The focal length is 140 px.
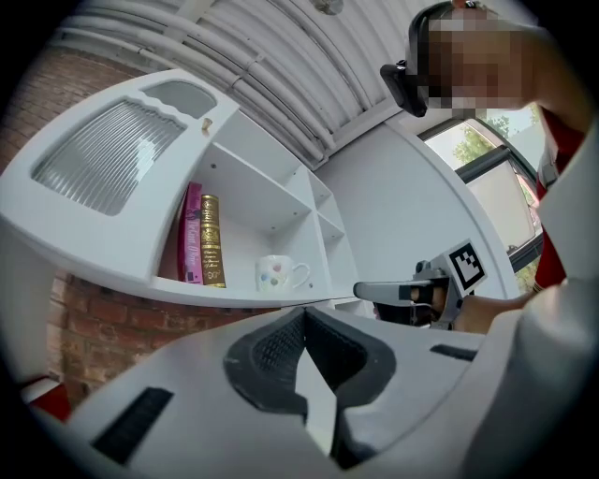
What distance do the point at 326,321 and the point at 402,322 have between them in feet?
0.644

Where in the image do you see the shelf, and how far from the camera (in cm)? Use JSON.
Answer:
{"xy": [187, 291], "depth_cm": 14.4}

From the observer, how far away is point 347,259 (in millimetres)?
676

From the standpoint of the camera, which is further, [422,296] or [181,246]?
[181,246]

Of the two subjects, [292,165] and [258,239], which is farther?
[292,165]

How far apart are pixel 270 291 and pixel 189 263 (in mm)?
169

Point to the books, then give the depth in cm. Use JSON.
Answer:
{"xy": [205, 241], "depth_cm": 25.5}

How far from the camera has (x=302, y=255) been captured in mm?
492

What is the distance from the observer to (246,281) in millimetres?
463

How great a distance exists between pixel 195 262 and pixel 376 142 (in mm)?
1633

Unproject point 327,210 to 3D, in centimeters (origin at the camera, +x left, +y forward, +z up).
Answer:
(-16.4, 85.2, 17.5)

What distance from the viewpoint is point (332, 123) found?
1.295 meters

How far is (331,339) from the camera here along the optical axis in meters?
0.071

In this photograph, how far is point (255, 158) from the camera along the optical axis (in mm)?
605

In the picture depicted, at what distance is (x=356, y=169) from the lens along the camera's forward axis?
1.207 meters

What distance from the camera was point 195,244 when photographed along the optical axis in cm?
23.5

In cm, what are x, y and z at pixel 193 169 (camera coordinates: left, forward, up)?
(20.1, 21.2, 12.9)

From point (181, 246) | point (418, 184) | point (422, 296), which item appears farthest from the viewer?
point (418, 184)

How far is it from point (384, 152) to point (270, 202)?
1.232 m
